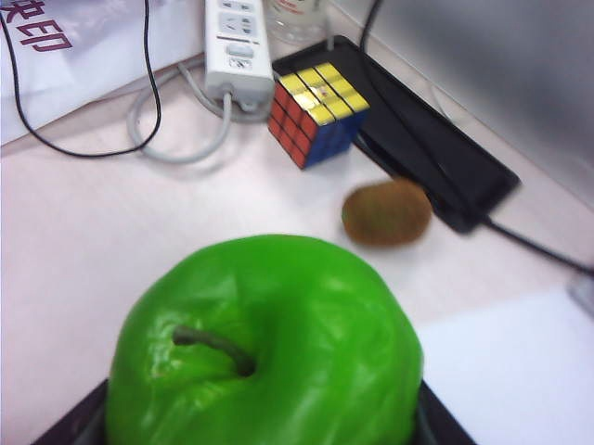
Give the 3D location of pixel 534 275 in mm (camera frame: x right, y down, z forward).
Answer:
(196, 46, 359)

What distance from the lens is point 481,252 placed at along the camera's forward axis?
1.184ft

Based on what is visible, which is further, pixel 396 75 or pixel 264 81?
pixel 396 75

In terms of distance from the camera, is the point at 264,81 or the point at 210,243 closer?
the point at 210,243

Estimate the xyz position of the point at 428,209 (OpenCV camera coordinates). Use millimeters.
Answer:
(94, -8, 314)

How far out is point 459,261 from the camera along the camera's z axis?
1.154ft

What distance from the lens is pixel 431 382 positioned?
292 mm

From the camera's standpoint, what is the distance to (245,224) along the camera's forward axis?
32.8 centimetres

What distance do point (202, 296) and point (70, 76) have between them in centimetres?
31.8

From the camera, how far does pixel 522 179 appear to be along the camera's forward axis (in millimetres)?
422

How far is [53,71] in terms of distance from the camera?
331mm

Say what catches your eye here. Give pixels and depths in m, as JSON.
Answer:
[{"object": "puzzle cube", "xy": [315, 111], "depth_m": 0.328}, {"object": "apple", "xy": [264, 348], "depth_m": 0.088}, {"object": "kiwi", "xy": [387, 213], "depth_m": 0.304}]

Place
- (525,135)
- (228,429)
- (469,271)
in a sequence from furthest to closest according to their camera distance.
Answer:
(525,135) > (469,271) > (228,429)

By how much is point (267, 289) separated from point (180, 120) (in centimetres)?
31.0

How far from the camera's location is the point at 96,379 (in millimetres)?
252

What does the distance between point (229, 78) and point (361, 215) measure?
161 mm

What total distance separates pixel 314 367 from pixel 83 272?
25.2 cm

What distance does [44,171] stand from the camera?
31.7 centimetres
